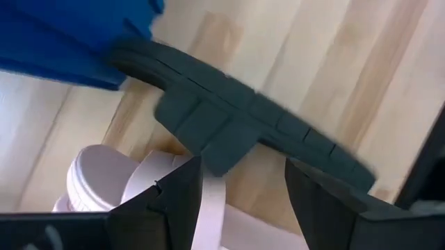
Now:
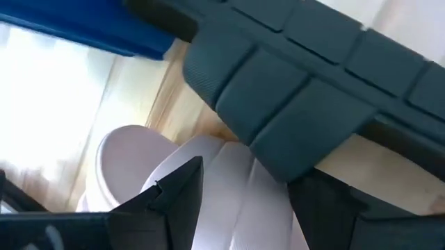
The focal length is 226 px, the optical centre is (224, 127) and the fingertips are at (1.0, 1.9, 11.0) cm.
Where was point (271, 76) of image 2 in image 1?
[209, 116]
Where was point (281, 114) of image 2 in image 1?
[215, 137]
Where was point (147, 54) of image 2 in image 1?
[106, 87]
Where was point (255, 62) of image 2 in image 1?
[199, 108]
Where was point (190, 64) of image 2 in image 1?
[161, 108]
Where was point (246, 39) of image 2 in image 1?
[194, 94]
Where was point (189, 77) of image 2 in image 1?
[158, 114]
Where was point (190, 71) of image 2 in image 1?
[158, 111]
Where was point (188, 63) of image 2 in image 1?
[160, 108]
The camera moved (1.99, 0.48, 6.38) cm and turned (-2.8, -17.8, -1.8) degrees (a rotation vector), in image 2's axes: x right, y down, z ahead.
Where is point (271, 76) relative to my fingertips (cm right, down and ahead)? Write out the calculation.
Match in image 1: (209, 116)
Lens distortion: small
Without the rotation = (209, 116) rotated by (2.8, 17.8, 1.8) degrees = (281, 105)
Parallax in y = 105 − 76 = 29 px
Pixels from centre = 105 − 127 = -22 px
Depth = (focal length × move down − pixels from centre × move ahead) / parallax = (226 × 0.48 − (-22) × 6.38) / 29 = (108.48 − (-140.36)) / 29 = 248.84 / 29 = 8.6 cm
Right of the camera = (x − centre x) × depth / focal length = (271 − 224) × 8.6 / 226 = 1.8 cm
Down from the camera = (y − centre y) × depth / focal length = (76 − 127) × 8.6 / 226 = -1.9 cm
From the fingertips = (right, down, depth) − fingertips = (1.8, -1.9, 8.6) − (1.0, 1.9, 11.0) = (0.8, -3.8, -2.4) cm
Would the fingertips close on that exact spot? no
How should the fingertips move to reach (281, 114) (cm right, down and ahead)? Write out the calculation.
Match in image 1: (215, 137)
Lens distortion: small
Without the rotation = (215, 137) rotated by (2.8, 17.8, 1.8) degrees = (287, 127)
Parallax in y = 127 − 114 = 13 px
Pixels from centre = 127 − 127 = 0 px
Depth = (focal length × move down − pixels from centre × move ahead) / parallax = (226 × 0.48 − 0 × 6.38) / 13 = (108.48 − 0) / 13 = 108.48 / 13 = 8.3 cm
Right of the camera = (x − centre x) × depth / focal length = (281 − 224) × 8.3 / 226 = 2.1 cm
Down from the camera = (y − centre y) × depth / focal length = (114 − 127) × 8.3 / 226 = -0.5 cm
From the fingertips = (right, down, depth) − fingertips = (2.1, -0.5, 8.3) − (1.0, 1.9, 11.0) = (1.1, -2.4, -2.7) cm
Would the fingertips close on that exact spot? no
